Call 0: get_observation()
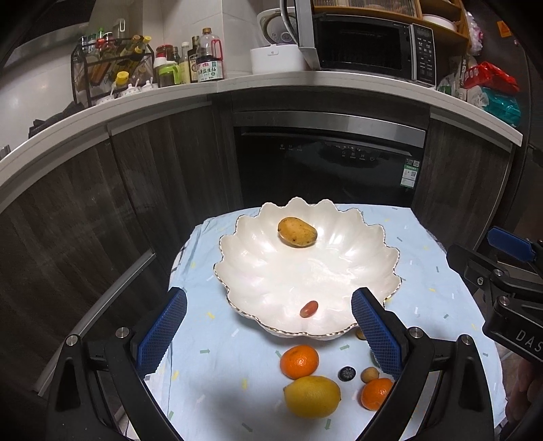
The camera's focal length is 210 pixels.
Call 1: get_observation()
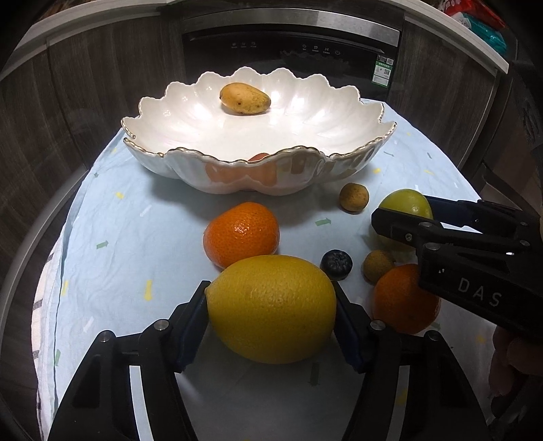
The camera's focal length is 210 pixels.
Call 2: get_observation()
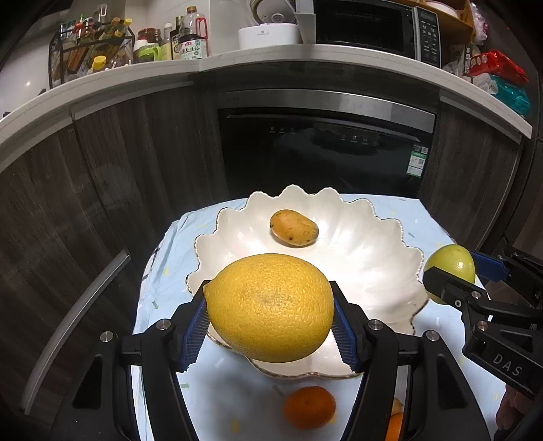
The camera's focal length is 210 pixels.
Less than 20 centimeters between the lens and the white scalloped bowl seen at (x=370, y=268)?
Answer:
no
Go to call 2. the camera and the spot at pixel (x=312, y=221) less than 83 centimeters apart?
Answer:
yes
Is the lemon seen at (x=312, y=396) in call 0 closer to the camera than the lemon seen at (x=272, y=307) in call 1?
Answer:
no
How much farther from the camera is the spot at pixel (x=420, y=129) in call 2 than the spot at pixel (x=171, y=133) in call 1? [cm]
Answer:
13.8 centimeters
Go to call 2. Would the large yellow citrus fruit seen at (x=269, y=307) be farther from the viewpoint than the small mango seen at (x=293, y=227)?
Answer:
no
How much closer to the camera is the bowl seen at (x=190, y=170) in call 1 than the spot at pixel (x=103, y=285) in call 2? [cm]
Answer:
23.2 centimeters
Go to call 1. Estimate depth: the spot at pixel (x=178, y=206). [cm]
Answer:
16.7 centimeters
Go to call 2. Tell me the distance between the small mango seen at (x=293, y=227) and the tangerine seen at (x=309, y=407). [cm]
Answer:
23.0 centimeters
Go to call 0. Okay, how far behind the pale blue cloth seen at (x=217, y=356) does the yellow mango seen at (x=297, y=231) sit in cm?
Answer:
13.7 centimeters
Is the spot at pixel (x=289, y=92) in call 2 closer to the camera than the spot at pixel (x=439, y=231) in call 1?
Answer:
no
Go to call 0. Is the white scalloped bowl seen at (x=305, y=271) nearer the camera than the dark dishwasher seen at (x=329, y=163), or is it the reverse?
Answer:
the white scalloped bowl
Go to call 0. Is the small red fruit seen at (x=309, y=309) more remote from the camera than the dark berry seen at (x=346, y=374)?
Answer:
yes
